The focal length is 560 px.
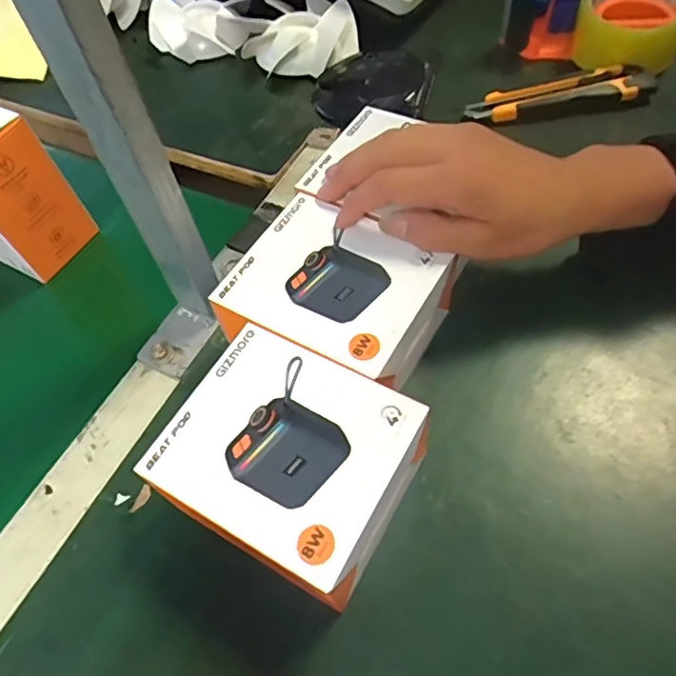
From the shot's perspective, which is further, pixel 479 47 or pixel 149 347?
pixel 479 47

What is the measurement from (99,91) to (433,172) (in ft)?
0.55

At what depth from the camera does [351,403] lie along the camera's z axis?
0.28 m

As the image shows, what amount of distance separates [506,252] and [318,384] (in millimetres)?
132

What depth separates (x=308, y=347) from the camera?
29.8 cm

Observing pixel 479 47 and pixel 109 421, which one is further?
pixel 479 47

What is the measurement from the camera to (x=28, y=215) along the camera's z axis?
0.40m

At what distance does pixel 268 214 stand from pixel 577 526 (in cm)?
31.0

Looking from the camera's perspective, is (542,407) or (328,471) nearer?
(328,471)

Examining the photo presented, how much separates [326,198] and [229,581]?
0.23 metres

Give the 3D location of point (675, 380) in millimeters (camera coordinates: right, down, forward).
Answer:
(201, 25, 331)

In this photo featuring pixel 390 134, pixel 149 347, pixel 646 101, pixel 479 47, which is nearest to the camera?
pixel 390 134

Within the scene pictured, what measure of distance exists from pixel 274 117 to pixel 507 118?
0.20 m

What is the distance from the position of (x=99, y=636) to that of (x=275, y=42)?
0.52 meters

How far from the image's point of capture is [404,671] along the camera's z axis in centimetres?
26.9

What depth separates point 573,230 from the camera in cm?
32.7

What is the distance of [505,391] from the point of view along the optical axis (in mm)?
346

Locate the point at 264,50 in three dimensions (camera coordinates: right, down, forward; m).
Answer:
(-0.074, -0.287, 0.557)

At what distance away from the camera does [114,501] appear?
327 millimetres

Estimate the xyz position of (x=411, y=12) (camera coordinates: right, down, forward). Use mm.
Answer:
(73, -322, 551)

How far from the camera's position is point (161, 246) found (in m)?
0.33

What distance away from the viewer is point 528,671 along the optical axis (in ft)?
0.86

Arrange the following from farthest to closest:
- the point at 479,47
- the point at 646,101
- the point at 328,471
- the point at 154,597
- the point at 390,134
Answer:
1. the point at 479,47
2. the point at 646,101
3. the point at 390,134
4. the point at 154,597
5. the point at 328,471
